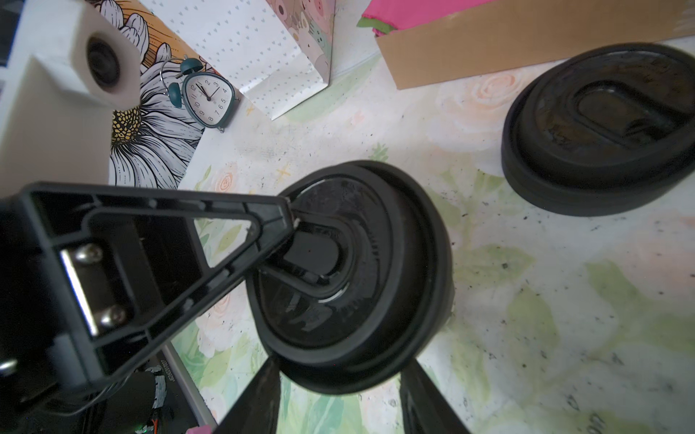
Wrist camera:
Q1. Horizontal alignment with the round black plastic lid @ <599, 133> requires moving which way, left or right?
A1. right

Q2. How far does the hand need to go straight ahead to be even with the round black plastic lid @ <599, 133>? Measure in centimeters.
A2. approx. 7.2 cm

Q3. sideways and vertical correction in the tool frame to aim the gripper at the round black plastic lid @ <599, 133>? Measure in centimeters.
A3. right 13.4 cm, up 7.2 cm

